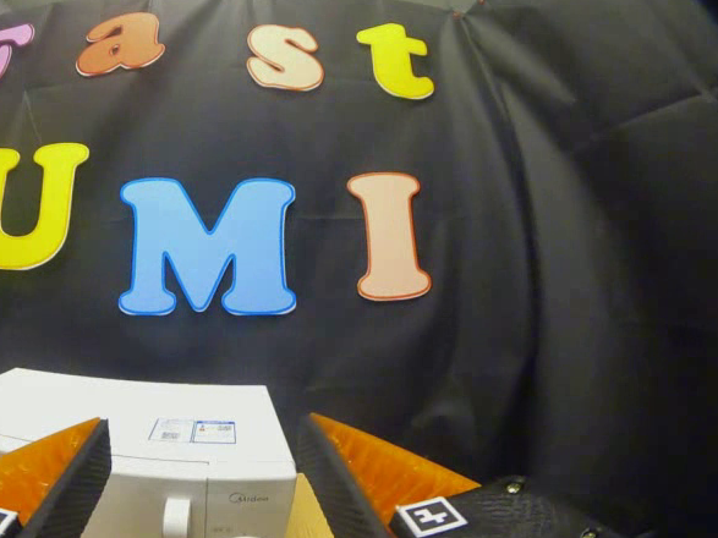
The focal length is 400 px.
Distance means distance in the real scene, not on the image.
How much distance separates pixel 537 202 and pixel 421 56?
525mm

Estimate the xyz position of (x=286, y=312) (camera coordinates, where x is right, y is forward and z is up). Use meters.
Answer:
(-0.133, 0.742, -0.094)

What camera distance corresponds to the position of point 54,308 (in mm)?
595

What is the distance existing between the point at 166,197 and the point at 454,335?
0.656 m

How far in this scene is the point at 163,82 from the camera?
2.318 ft

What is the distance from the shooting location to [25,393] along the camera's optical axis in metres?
0.326

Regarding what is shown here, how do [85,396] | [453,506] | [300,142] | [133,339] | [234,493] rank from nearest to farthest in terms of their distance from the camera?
[453,506] < [234,493] < [85,396] < [133,339] < [300,142]

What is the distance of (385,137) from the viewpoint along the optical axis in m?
0.848

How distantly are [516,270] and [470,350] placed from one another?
0.653ft

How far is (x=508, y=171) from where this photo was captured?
31.91 inches

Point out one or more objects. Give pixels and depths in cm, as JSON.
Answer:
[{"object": "white microwave", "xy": [137, 475], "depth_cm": 23.2}]

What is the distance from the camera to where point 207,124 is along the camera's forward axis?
2.390 ft

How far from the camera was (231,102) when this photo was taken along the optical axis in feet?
2.462

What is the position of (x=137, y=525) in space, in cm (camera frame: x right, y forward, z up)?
(-15.2, 22.6, -24.6)

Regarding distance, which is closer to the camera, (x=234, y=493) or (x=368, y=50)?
(x=234, y=493)

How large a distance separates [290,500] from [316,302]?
0.513 metres

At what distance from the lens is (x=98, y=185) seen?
64.9cm

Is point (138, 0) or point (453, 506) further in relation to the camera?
point (138, 0)
